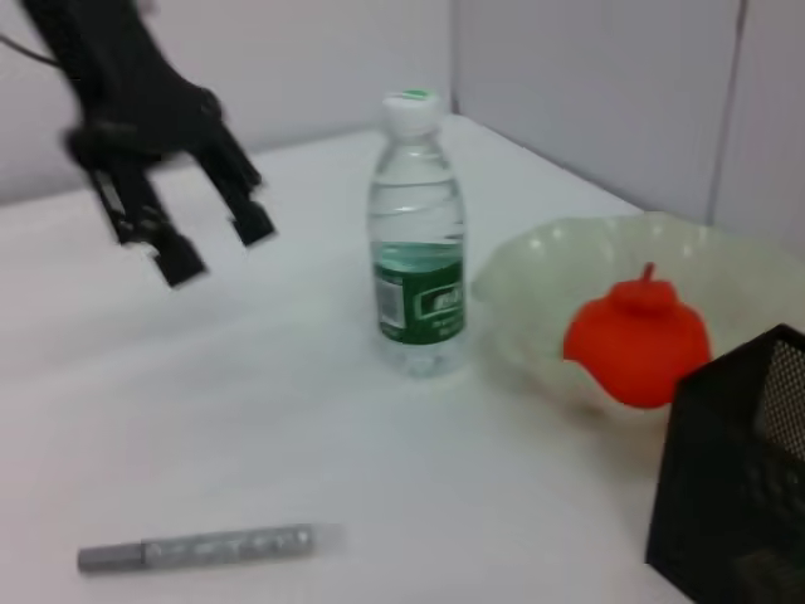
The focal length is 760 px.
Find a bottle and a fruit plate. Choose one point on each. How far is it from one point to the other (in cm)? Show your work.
Bottle: at (415, 198), depth ≈ 44.0 cm
Fruit plate: at (745, 286), depth ≈ 51.1 cm
Offset across the image ≈ 22.5 cm
Depth offset = 51.1 - 44.0 = 7.1 cm
Distance = sqrt(offset across the image^2 + depth offset^2) = sqrt(22.5^2 + 7.1^2) = 23.6 cm
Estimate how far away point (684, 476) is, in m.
0.32
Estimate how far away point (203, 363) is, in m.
0.53
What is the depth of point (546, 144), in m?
0.81
